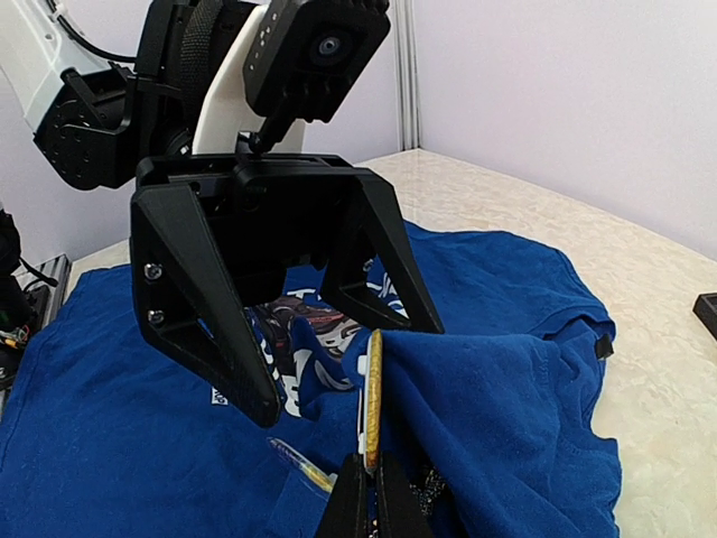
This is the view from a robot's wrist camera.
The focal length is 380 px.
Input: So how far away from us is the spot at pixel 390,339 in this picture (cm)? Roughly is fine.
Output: Roughly 11cm.
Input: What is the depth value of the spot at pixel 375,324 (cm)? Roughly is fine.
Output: Roughly 17cm.
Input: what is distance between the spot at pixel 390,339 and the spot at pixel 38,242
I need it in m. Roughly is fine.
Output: Roughly 0.66m.
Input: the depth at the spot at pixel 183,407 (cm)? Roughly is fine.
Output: Roughly 25cm.
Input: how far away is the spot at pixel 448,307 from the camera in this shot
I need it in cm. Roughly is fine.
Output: Roughly 32cm.
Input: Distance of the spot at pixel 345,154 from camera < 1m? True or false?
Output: True.
